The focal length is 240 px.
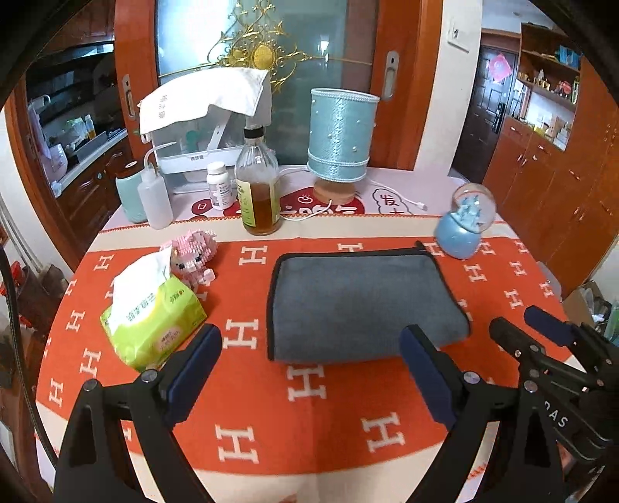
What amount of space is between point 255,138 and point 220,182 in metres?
0.165

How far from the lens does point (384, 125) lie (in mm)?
609

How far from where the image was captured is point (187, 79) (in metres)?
0.355

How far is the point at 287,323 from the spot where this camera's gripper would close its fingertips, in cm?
17.0

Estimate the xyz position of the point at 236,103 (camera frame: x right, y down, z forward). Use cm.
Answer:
(-13.9, -30.9, 37.4)

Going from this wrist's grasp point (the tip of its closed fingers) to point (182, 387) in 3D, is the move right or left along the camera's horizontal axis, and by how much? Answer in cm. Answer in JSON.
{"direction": "left", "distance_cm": 4.5}

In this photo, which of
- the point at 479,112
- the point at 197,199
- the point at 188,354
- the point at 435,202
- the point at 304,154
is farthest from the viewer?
the point at 479,112

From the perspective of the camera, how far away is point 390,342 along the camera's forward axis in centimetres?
28.6

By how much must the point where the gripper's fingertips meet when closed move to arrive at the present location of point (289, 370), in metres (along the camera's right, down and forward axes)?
(-0.023, 0.099, 0.144)

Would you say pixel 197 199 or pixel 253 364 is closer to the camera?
pixel 253 364

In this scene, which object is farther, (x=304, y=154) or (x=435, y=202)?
(x=304, y=154)

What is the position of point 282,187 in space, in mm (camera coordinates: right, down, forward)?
(-63, -184, 567)

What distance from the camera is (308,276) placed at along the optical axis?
1.189ft

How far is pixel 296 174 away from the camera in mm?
618

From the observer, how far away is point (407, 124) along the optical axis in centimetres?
59.0

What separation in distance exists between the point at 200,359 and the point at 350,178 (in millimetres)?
452

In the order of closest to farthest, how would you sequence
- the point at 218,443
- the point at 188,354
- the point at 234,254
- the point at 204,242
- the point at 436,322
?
the point at 188,354 → the point at 218,443 → the point at 436,322 → the point at 204,242 → the point at 234,254

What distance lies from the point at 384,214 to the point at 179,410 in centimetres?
51.7

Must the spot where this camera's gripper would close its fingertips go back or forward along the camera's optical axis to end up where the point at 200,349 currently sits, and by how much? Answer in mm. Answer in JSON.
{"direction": "back", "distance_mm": 44}

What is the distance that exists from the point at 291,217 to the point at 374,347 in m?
0.307

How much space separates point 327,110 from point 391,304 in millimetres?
355

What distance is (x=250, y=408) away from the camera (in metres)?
0.237

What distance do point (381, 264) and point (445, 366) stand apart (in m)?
0.324

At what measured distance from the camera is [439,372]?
71mm

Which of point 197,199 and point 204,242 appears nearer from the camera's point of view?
point 204,242

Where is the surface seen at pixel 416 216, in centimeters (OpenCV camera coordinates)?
(25.3, -10.7, 51.2)

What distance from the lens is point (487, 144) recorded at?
1.987 metres
